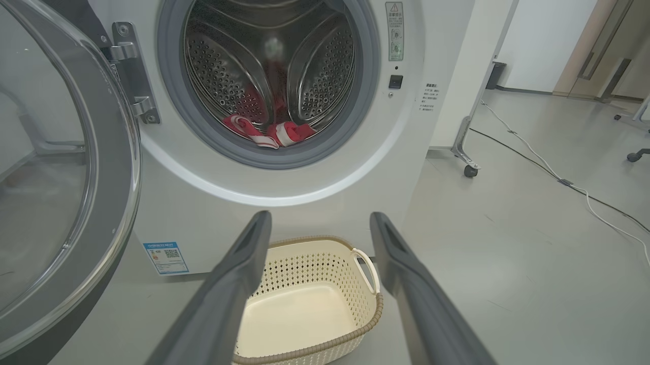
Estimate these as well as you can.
How far from the camera would you say point (543,46) is (cm)?
=> 251.3
Which is the more faraway one, point (569,189) or point (579,147)?
=> point (579,147)
Is point (367,141) nearer the camera than point (581,247), or is it the reverse?
=> point (367,141)
What's farther from the viewpoint: point (564,76) or point (133,299)?
=> point (564,76)
Measure the straight-line distance from point (543,46) to point (133,299). Measure in cm.
=> 386.2
